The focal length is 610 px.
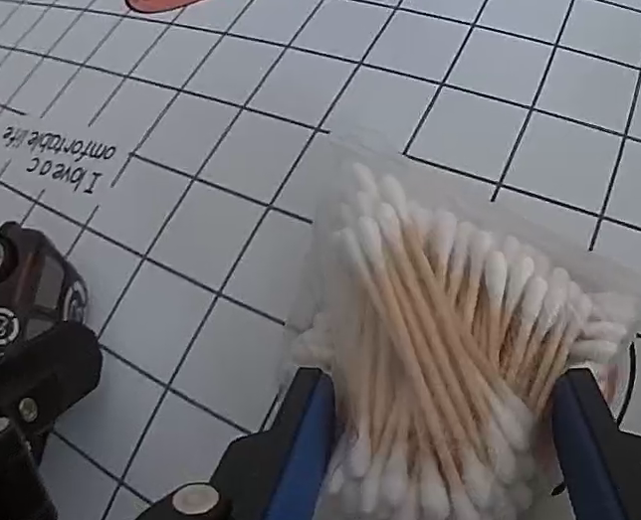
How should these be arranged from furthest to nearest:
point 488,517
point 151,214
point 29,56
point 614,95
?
point 29,56 > point 151,214 > point 614,95 > point 488,517

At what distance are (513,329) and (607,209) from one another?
0.187 feet

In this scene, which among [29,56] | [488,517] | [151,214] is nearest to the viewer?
[488,517]

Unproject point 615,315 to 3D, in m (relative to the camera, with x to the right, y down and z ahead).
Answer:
(0.063, 0.013, 0.121)

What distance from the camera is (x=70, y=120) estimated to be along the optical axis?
0.721 ft

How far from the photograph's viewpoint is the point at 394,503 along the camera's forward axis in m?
0.111

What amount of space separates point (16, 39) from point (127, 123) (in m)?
0.113

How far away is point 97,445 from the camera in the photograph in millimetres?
158

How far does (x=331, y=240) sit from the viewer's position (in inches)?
5.23

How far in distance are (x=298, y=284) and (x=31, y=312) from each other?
0.072m

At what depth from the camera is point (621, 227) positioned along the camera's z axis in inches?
5.83

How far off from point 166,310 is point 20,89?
0.466 feet

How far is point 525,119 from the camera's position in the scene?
0.560 feet

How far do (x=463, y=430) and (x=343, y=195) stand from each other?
2.25 inches

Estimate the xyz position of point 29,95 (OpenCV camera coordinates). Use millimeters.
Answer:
(-127, -66, 235)

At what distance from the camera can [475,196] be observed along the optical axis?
0.533ft

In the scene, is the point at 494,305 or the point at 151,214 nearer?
the point at 494,305

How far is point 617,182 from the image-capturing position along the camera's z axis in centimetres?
15.4

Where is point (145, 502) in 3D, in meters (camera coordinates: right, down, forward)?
(-0.047, 0.063, 0.147)

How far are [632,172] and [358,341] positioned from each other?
3.70 inches

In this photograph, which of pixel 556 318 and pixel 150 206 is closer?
pixel 556 318

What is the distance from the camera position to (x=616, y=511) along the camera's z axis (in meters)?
0.070

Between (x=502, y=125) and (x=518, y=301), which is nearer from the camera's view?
(x=518, y=301)
